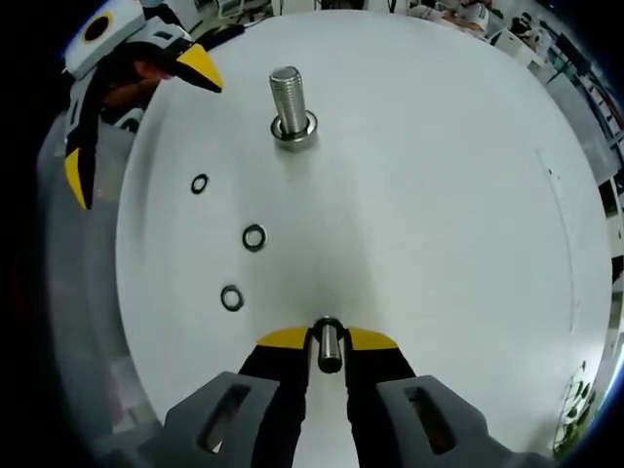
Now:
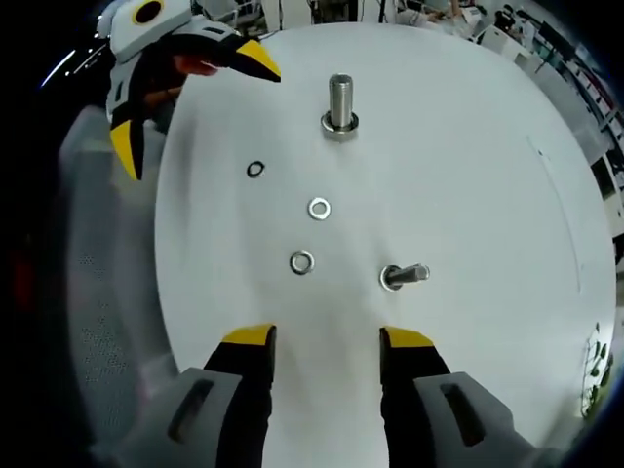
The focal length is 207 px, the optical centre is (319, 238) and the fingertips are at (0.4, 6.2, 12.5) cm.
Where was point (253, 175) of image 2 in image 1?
[197, 191]
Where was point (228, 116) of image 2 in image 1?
[188, 120]
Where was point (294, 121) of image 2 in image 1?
[249, 125]
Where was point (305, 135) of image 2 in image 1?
[257, 143]
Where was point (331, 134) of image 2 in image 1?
[281, 142]
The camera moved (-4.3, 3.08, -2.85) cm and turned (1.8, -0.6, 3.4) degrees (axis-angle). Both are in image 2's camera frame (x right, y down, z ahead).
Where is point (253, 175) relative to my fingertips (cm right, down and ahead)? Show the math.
In image 1: (197, 191)
Lens distortion: too large to triangulate
Depth by eye ≈ 18.4 cm
Right of the camera ≈ -6.2 cm
Down from the camera ≈ -6.0 cm
From the fingertips = (right, down, depth) − fingertips = (-6.2, -6.0, 18.4) − (0.4, 6.2, 12.5) = (-6.6, -12.2, 5.9) cm
Between the fingers? no
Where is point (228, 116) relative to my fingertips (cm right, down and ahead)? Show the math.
In image 1: (188, 120)
Lens distortion: too large to triangulate
Depth by eye ≈ 21.2 cm
Right of the camera ≈ -11.5 cm
Down from the camera ≈ -15.5 cm
From the fingertips = (right, down, depth) − fingertips = (-11.5, -15.5, 21.2) − (0.4, 6.2, 12.5) = (-11.9, -21.7, 8.7) cm
Between the fingers? no
